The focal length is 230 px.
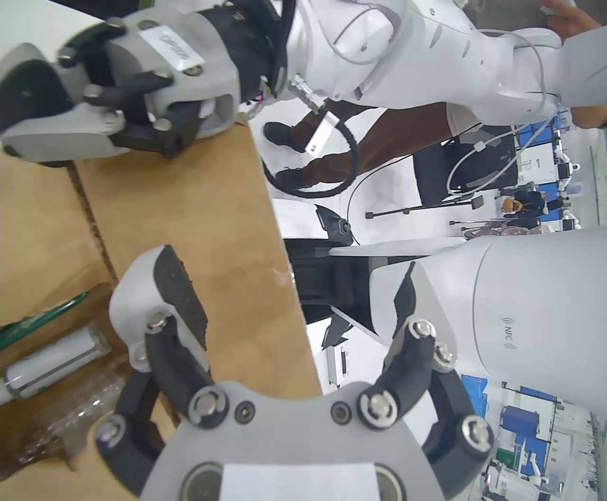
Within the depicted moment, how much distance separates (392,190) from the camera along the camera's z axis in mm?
1865

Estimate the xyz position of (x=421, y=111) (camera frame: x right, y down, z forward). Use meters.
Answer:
(0.355, -0.399, 0.613)

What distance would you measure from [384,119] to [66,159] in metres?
0.840

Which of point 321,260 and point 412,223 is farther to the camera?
point 412,223

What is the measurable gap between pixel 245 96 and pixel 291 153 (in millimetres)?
1158

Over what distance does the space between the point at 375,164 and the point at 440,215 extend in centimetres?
203.6

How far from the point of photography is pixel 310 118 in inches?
40.60

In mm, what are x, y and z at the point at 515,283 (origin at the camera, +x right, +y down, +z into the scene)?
(267, 37, 259)

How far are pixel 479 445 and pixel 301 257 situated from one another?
2.530ft

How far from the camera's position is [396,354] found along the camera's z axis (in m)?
0.078

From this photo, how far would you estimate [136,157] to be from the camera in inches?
5.75

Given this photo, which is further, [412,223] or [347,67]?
[412,223]

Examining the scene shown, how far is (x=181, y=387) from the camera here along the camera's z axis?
65mm

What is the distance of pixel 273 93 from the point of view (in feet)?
0.550

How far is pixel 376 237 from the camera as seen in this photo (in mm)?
1731

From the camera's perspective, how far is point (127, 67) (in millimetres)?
110
